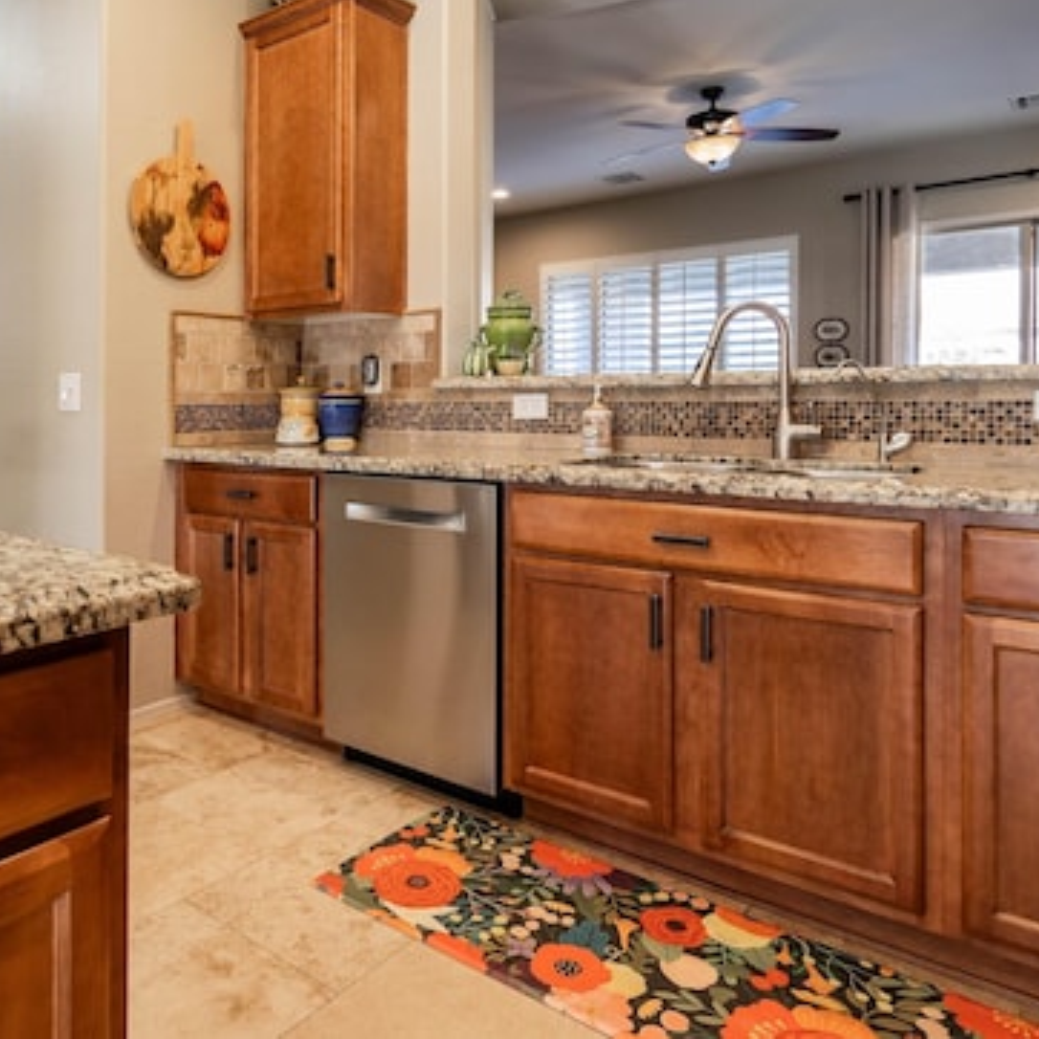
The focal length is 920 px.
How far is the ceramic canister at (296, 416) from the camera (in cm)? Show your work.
Endpoints: (297, 385), (297, 448)
True size ≈ 21.8 cm
Apparent size = 448 - 385 = 63 px
Depth = focal length · true size / apparent size = 920 · 21.8 / 63 = 318.3 cm
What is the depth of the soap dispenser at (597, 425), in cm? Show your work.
Endpoints: (598, 383), (596, 459)
True size ≈ 21.2 cm
Apparent size = √((598 - 596)² + (459 - 383)²) = 76 px
Depth = focal length · true size / apparent size = 920 · 21.2 / 76 = 256.6 cm
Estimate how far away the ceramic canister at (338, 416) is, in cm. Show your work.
Endpoints: (341, 386), (341, 453)
True size ≈ 23.0 cm
Apparent size = 453 - 386 = 67 px
Depth = focal length · true size / apparent size = 920 · 23.0 / 67 = 315.8 cm
